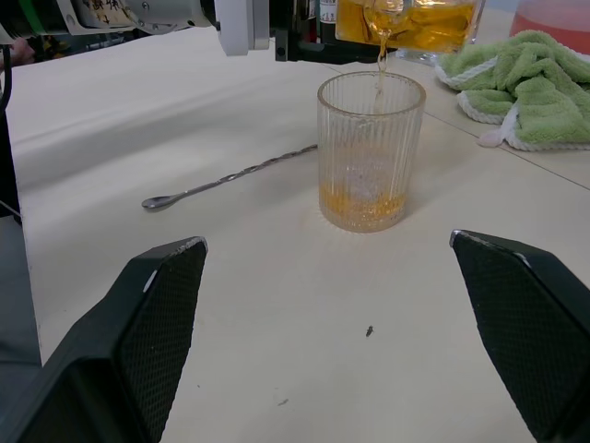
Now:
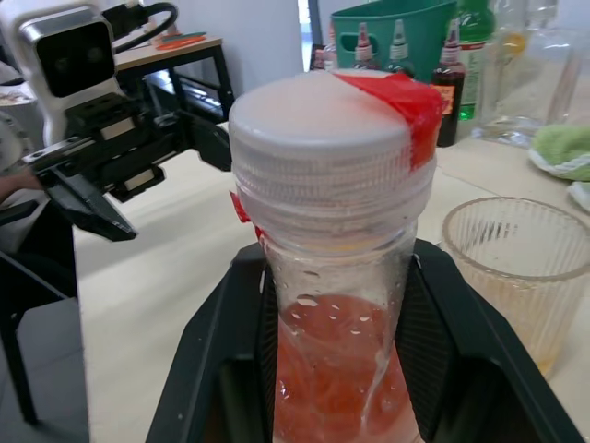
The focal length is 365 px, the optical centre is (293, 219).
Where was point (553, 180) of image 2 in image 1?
[450, 92]
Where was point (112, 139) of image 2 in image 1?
out of view
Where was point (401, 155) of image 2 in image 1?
out of view
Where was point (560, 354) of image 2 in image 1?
[414, 205]
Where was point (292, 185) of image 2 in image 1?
out of view
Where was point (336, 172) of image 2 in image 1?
out of view
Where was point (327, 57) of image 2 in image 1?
out of view
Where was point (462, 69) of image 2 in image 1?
out of view
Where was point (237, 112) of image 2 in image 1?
out of view
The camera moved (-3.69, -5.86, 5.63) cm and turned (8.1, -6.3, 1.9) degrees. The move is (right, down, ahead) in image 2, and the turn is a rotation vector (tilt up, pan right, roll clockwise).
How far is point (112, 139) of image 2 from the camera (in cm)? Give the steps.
Match in image 1: out of view, so can't triangulate
Depth by eye ≈ 20.7 cm
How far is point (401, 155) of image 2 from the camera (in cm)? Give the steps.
Match in image 1: out of view, so can't triangulate
Depth by eye ≈ 5.8 cm
